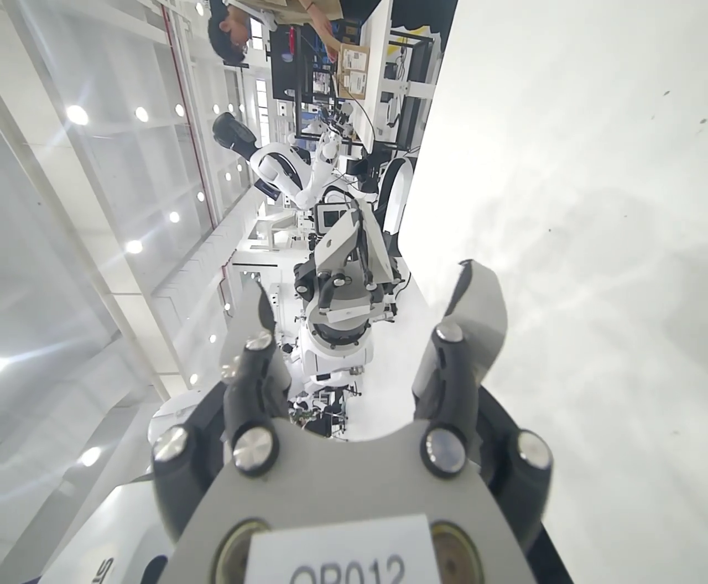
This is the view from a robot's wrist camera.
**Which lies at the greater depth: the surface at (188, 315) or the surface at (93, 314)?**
the surface at (188, 315)

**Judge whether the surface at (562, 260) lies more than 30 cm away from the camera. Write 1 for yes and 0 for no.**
0

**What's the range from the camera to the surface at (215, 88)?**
484 cm

